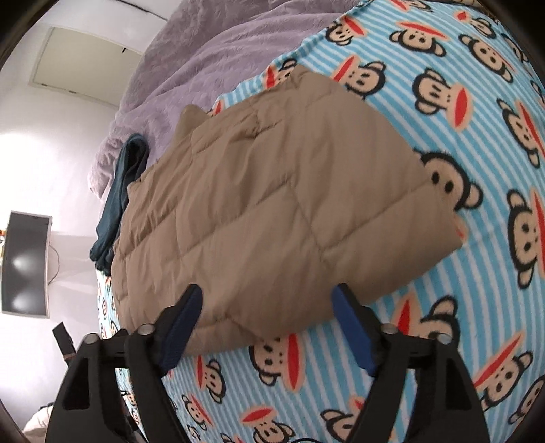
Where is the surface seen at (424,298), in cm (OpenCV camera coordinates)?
(12.4, 5.1, 12.5)

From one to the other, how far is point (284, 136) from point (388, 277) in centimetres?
13.1

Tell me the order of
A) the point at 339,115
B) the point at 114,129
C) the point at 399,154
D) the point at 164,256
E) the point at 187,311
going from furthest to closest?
1. the point at 114,129
2. the point at 164,256
3. the point at 339,115
4. the point at 399,154
5. the point at 187,311

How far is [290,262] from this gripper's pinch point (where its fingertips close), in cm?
2.3

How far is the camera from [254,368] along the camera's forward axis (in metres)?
0.206

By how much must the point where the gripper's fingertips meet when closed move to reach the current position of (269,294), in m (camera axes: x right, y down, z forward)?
(0.000, 0.004, 0.006)

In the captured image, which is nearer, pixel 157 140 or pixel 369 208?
pixel 369 208

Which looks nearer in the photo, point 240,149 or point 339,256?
point 339,256

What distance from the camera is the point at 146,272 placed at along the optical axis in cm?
21.8

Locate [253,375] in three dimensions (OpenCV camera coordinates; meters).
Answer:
(-0.016, 0.167, 0.205)

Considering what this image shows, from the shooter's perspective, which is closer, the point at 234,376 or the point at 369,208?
the point at 369,208

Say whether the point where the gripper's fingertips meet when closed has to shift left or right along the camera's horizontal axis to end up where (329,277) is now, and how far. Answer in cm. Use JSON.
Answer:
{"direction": "right", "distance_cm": 3.8}

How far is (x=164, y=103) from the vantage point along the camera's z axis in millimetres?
481

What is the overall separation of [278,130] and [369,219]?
0.104 metres

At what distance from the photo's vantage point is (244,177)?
0.529 feet

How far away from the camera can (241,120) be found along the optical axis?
19.3 centimetres

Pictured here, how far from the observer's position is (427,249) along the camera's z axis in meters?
0.100

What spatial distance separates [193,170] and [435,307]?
254 mm

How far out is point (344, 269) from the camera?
12.2 cm

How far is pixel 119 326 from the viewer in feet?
1.523

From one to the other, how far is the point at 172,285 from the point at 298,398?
0.578ft

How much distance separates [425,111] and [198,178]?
0.773 feet

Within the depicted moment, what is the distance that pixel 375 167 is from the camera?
12.0 centimetres

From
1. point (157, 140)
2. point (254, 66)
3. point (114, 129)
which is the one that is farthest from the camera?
point (114, 129)

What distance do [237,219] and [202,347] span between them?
14.0cm

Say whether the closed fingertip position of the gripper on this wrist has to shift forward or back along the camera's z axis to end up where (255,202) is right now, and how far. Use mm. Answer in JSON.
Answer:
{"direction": "forward", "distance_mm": 25}

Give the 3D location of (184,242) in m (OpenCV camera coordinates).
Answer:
(-0.077, 0.009, 0.186)
